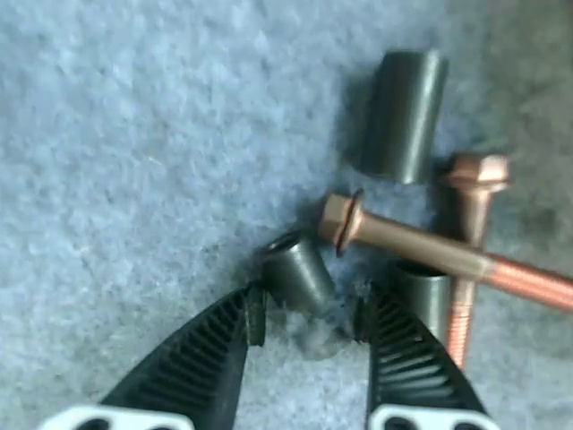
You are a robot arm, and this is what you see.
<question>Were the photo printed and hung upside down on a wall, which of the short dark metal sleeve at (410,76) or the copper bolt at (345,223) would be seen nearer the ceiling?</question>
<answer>the copper bolt</answer>
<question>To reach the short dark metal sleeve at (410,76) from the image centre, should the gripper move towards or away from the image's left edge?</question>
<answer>away from</answer>
